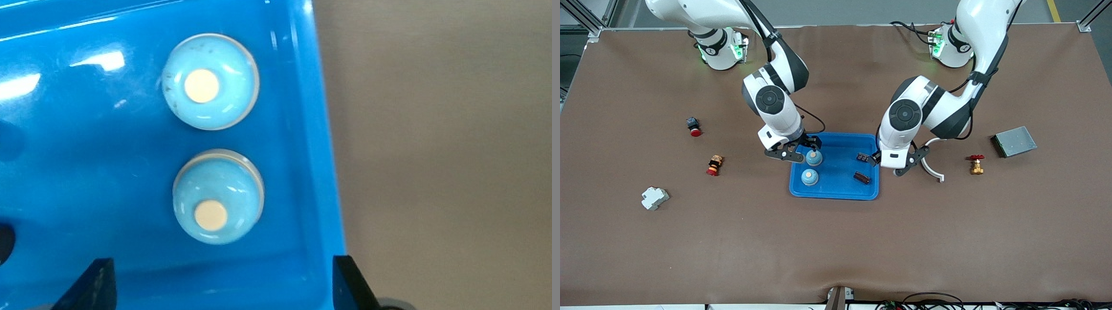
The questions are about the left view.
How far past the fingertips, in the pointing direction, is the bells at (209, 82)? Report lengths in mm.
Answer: 63
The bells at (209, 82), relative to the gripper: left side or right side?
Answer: left
